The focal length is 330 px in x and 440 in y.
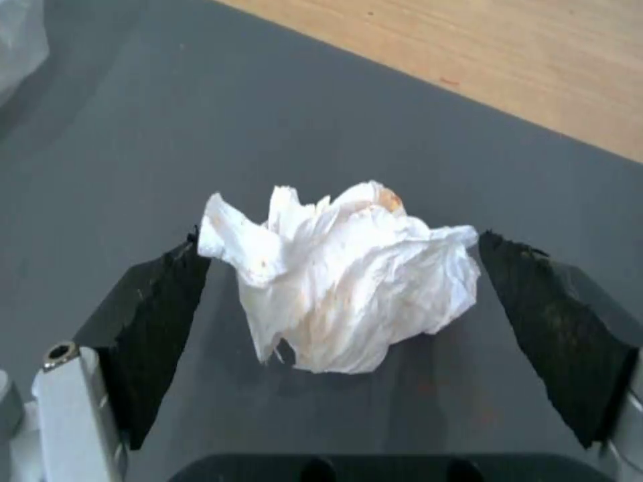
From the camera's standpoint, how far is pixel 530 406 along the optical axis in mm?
134

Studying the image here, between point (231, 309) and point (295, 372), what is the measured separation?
3.0 centimetres

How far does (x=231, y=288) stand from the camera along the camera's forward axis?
5.07 inches

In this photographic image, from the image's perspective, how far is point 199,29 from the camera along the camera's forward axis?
0.180m

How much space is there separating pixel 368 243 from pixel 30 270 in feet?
0.398

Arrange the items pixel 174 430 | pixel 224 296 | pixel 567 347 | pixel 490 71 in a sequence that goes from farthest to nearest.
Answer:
1. pixel 490 71
2. pixel 224 296
3. pixel 174 430
4. pixel 567 347

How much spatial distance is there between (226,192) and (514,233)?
0.479 feet

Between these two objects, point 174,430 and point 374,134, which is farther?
point 374,134

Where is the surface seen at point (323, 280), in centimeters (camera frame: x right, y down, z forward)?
(0.0, 0.9, 10.0)

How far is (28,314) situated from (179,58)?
0.364 ft

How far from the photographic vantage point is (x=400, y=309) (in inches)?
4.61

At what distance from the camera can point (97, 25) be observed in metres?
0.171

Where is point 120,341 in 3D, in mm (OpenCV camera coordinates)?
(-44, 17, 71)

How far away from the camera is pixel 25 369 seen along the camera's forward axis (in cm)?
10.5

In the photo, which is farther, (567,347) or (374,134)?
(374,134)

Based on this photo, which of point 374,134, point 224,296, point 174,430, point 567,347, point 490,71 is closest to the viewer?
point 567,347

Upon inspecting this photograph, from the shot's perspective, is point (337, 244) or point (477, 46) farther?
point (477, 46)

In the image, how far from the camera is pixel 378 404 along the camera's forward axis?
0.123 m

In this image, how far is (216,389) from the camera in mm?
114

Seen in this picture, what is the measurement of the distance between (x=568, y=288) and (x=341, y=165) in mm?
104

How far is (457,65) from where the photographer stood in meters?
0.221

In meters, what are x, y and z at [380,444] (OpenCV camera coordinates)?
(0.021, 0.056, 0.118)
